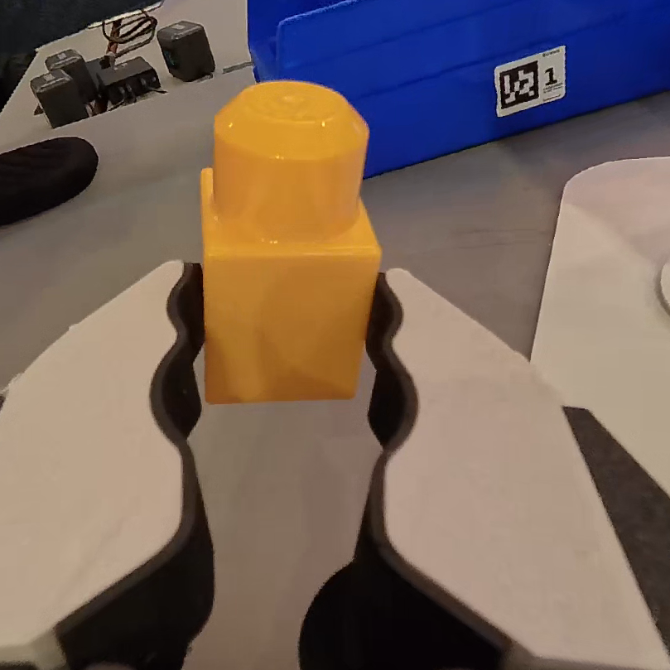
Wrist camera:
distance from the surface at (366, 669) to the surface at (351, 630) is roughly 1.2 centimetres
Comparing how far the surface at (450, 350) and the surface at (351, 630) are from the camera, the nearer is the surface at (450, 350).
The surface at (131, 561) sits 6.8 centimetres from the camera.
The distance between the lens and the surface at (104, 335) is 10.1 centimetres.
